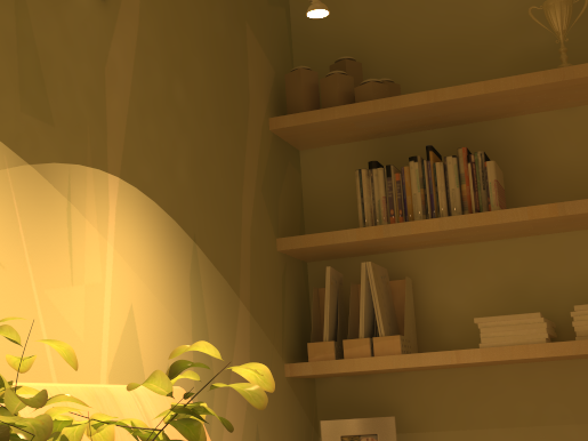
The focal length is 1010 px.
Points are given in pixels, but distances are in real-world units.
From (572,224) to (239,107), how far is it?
107 cm

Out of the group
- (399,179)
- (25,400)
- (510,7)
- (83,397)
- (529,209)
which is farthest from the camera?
(510,7)

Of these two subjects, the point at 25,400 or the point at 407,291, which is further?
the point at 407,291

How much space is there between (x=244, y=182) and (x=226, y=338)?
0.52m

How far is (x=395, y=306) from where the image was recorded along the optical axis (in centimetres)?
333

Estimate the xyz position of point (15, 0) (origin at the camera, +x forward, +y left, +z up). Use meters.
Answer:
(1.97, 0.54, 0.43)

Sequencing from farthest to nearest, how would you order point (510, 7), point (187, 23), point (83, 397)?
point (510, 7)
point (187, 23)
point (83, 397)

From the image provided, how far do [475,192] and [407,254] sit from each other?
0.38m

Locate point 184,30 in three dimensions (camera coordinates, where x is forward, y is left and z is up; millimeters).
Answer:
(2746, 297, 514)

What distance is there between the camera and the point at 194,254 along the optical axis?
2.62 meters

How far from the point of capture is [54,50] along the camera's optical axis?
2084mm

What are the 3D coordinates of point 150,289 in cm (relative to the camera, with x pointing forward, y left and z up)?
(236, 34, -16)

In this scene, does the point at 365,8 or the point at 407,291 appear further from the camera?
the point at 365,8

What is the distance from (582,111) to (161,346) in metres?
1.67

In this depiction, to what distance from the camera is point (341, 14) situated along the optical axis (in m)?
3.62

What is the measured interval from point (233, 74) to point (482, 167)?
2.66 ft

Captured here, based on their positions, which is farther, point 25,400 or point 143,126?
point 143,126

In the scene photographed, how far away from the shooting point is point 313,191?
3.54 meters

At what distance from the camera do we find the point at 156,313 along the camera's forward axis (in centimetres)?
237

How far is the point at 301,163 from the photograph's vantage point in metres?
3.58

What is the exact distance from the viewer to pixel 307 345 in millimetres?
3171

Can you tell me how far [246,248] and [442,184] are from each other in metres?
0.65

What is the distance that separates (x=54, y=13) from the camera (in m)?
2.10
